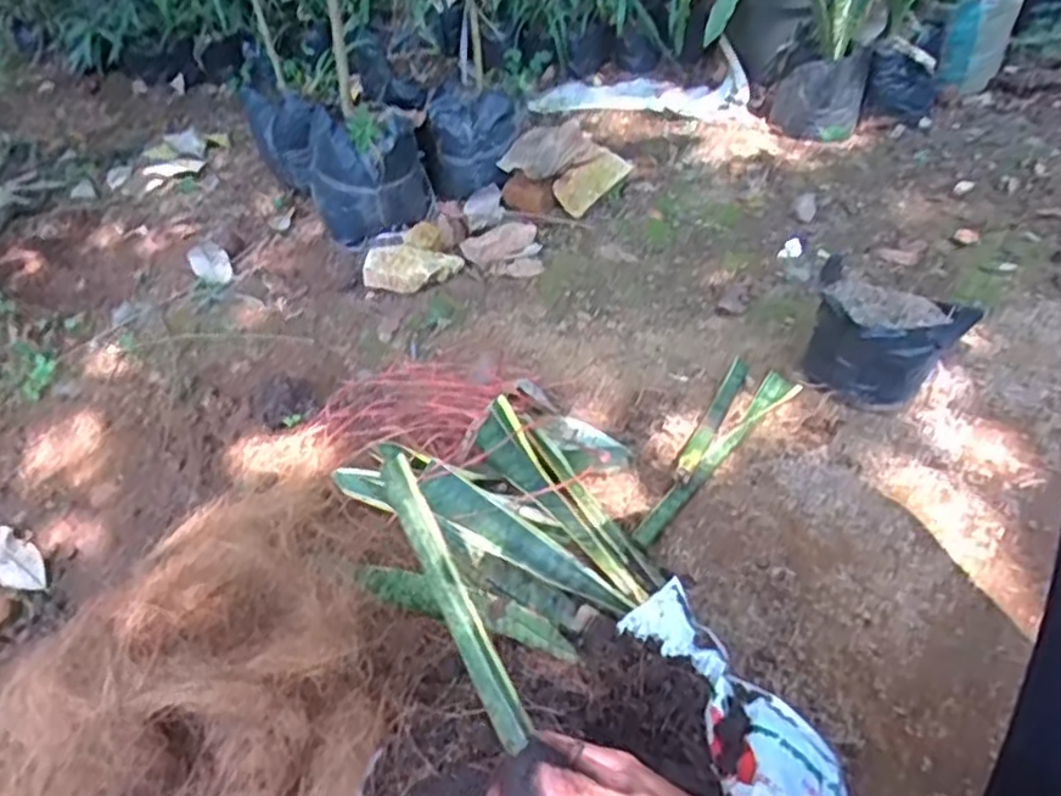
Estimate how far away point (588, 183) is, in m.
1.29
